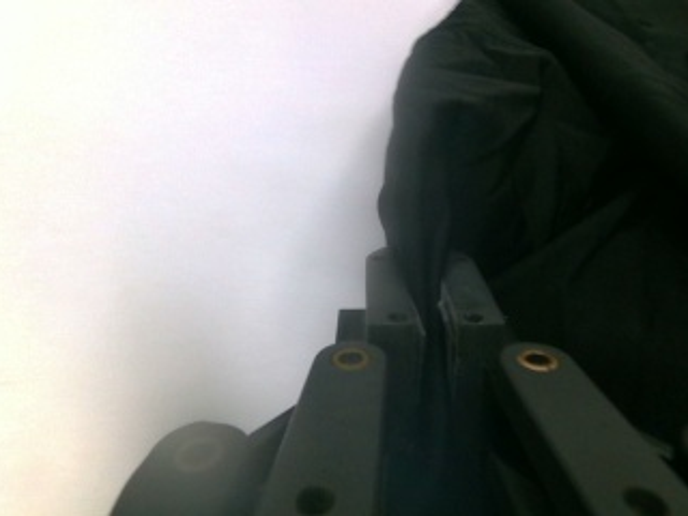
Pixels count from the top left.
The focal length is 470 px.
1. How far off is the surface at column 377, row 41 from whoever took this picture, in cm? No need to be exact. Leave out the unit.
18
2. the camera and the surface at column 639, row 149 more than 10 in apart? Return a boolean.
False
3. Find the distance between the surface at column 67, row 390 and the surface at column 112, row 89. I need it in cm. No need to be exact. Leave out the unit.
11
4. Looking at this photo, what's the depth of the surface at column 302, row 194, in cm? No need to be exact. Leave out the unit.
14
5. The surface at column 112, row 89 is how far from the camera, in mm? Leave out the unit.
173
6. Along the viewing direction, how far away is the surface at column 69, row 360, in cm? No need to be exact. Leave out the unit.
12
